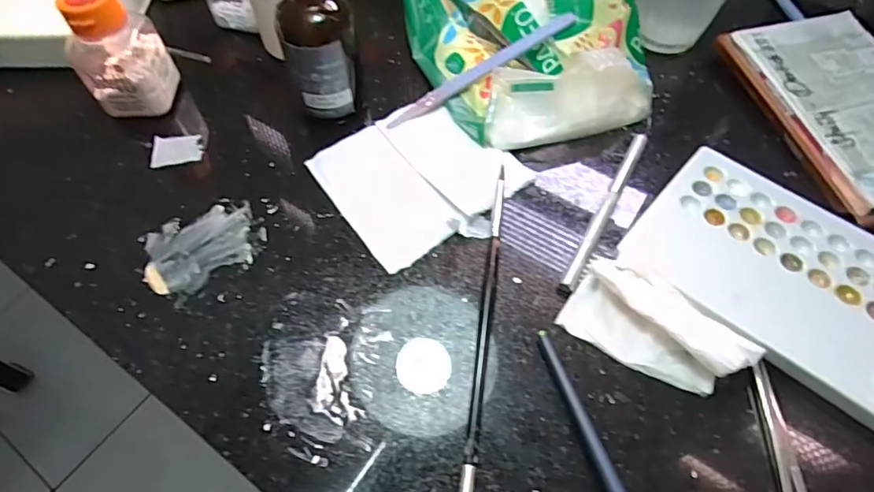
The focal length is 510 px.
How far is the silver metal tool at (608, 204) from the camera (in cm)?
28.3
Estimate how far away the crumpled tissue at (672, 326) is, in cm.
24.1
